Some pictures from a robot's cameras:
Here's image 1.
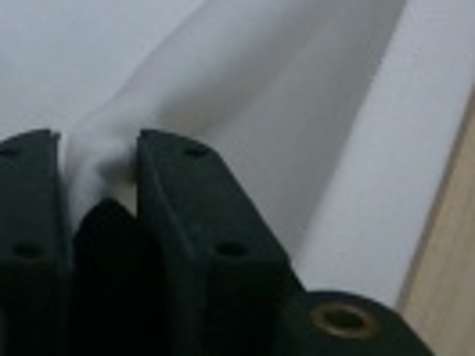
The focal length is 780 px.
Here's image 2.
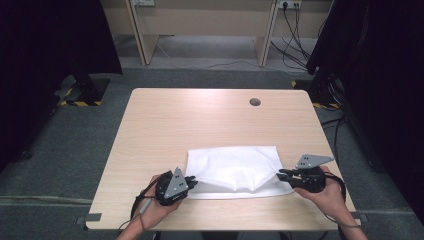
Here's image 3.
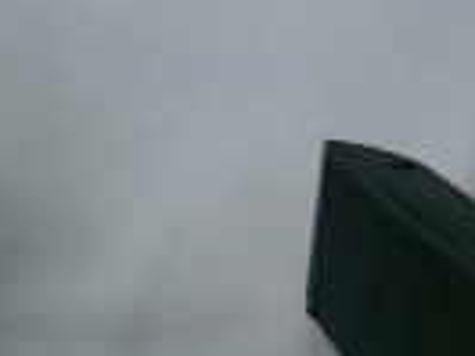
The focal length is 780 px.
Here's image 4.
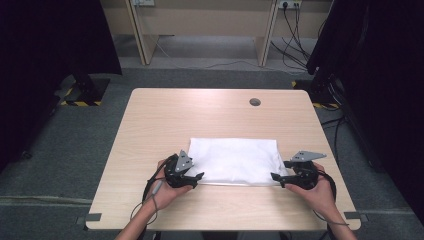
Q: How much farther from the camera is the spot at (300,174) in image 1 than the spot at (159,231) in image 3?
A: 0.028 metres
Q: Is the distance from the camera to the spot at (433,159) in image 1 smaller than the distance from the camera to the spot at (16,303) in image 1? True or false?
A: False
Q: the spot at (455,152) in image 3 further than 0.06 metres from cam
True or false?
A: True
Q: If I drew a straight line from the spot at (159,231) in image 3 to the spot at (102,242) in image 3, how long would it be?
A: 0.010 metres
